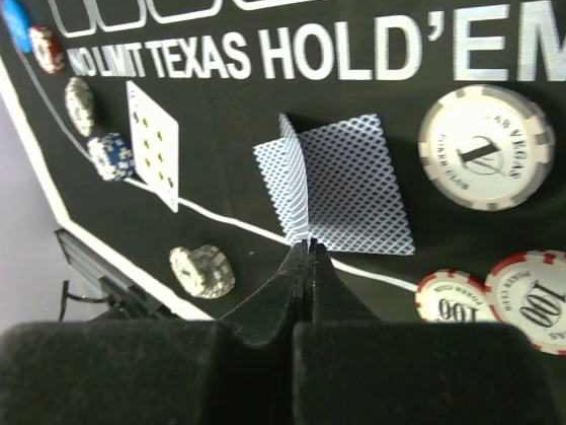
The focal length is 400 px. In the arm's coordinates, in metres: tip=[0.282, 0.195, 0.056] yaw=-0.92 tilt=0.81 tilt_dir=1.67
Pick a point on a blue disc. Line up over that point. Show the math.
Blue disc: pixel (16, 17)
Spot straight below the gripper: (376, 210)
Gap right in the picture: about -0.410 m
Gap up in the picture: about 0.069 m
Picture right, in the arm's axes = (cos(yaw), sin(yaw)) = (cos(-0.92), sin(-0.92)) = (0.606, -0.796)
Picture up, in the arm's axes = (-sin(yaw), cos(yaw)) = (0.796, 0.606)
Move = gap right * picture right + gap up * picture up = -0.410 * (0.606, -0.796) + 0.069 * (0.796, 0.606) = (-0.194, 0.368) m
Target = tip + move = (0.282, 0.195) + (-0.194, 0.368) = (0.088, 0.563) m
Length of the move = sqrt((-0.194)^2 + 0.368^2) = 0.416 m
Lined up before the move (within 0.02 m)? 0.416 >= 0.02, so no
